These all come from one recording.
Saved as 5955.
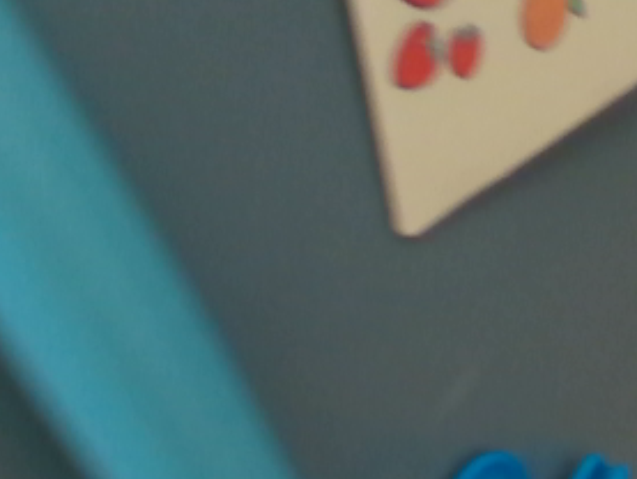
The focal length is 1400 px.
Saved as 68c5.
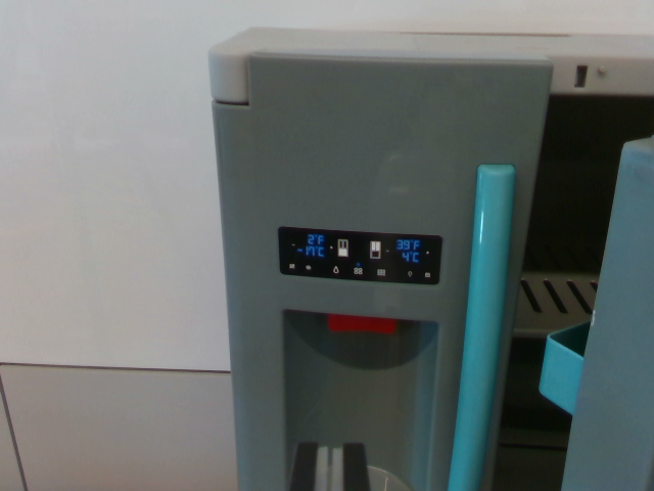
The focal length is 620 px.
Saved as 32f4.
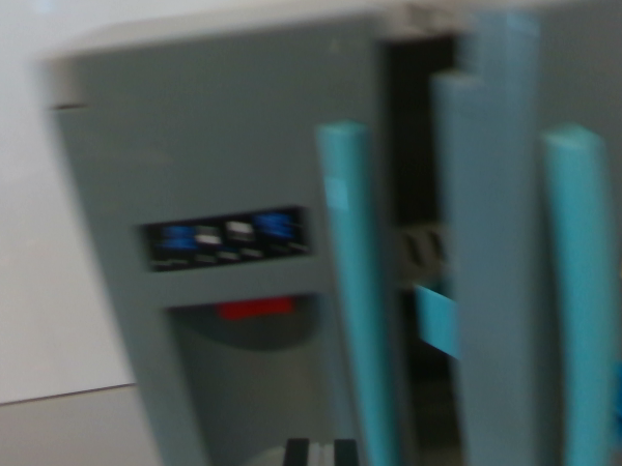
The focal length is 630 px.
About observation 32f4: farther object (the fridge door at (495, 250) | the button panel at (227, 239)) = The button panel.
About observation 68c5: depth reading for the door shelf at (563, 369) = 12.7 inches.
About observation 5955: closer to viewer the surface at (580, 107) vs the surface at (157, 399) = The surface at (157, 399).
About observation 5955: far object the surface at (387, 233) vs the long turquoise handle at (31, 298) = The surface at (387, 233).
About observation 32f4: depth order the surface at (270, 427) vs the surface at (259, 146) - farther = The surface at (270, 427).
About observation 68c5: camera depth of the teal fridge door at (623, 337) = 11.3 inches.
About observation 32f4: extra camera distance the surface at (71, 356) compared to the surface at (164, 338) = 10.8 inches.
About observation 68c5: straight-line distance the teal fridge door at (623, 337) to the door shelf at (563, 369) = 1.7 inches.
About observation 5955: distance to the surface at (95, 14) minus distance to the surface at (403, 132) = -1.6 inches.
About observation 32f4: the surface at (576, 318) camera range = 10.4 inches.
